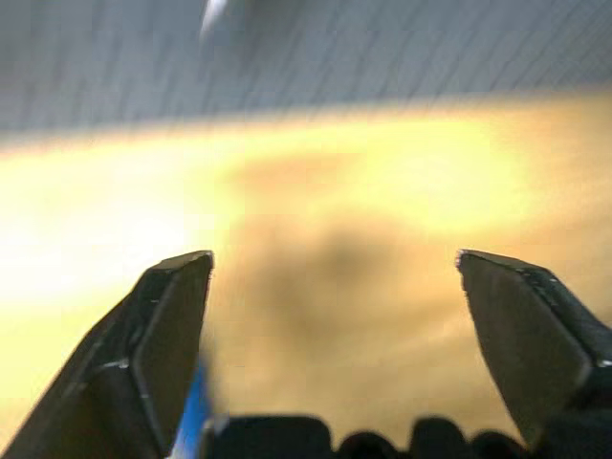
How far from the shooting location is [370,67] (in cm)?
24.0

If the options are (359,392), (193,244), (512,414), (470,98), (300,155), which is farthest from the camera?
(470,98)

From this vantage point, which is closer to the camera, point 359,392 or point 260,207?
point 359,392

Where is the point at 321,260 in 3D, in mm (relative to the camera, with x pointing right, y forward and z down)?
(9, 207, 16)

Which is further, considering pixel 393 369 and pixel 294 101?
pixel 294 101

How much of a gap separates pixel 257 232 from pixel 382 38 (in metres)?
0.138

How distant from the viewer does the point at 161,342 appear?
2.70 inches

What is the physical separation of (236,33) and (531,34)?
198mm

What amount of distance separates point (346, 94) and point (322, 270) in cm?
12.6

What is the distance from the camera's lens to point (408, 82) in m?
0.260

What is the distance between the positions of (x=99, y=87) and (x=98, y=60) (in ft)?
0.056

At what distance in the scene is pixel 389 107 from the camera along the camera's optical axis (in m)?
0.273

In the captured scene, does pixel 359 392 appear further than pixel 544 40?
No

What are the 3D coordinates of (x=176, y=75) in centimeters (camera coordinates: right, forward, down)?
(-7.3, 21.0, -8.8)

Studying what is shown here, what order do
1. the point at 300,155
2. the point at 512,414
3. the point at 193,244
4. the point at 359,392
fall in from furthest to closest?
the point at 300,155 → the point at 193,244 → the point at 359,392 → the point at 512,414

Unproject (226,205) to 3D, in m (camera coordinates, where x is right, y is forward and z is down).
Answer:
(-0.046, 0.217, -0.015)

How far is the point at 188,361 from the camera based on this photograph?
3.18 inches

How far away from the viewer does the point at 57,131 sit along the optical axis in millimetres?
222

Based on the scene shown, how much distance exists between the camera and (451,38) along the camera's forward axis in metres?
0.237

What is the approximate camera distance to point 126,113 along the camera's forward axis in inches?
8.81

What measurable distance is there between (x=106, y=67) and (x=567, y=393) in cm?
23.1

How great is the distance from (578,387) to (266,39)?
20.6 centimetres

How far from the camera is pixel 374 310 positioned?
0.641 ft
